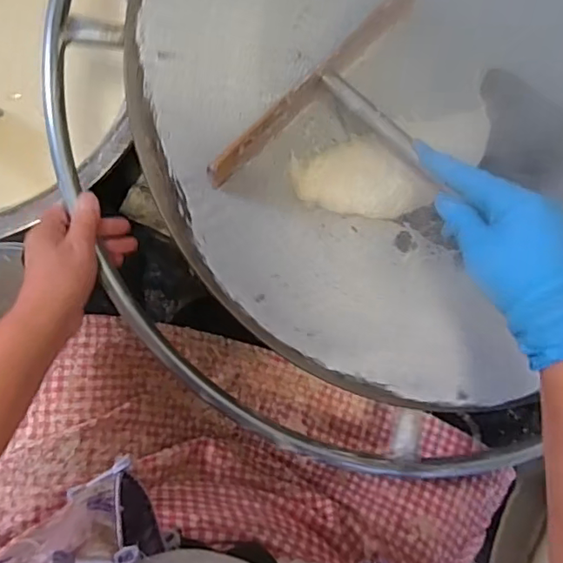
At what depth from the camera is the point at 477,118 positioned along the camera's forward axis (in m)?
0.48

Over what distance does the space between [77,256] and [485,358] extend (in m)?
0.35

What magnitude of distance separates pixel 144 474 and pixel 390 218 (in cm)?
31.3

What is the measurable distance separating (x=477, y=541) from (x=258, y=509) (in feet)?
0.81

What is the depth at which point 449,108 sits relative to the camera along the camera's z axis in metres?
0.47

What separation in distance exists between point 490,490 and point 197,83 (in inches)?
19.62

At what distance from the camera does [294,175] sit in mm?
442

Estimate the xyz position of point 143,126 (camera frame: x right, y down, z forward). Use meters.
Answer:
(-0.112, -0.126, 0.417)

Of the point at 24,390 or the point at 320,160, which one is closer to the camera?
the point at 24,390

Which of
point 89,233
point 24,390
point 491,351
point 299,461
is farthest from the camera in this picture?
point 299,461

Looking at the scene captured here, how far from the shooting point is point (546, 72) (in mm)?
485

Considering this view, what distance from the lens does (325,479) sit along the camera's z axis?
1.919 feet

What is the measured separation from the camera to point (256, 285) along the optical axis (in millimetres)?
437

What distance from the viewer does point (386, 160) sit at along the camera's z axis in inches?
17.63

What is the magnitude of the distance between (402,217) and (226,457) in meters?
0.29

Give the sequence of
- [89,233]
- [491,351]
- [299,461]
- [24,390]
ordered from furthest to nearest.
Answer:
[299,461] → [491,351] → [89,233] → [24,390]

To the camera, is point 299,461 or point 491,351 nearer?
point 491,351

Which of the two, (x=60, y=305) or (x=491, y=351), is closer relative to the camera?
(x=60, y=305)

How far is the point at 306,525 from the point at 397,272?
0.793 feet

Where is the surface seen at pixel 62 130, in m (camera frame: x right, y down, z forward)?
(-0.189, -0.130, 0.442)

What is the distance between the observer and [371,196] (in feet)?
1.46

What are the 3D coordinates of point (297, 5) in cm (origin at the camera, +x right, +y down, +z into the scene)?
(1.2, -23.5, 44.2)

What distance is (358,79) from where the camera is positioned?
1.476 ft
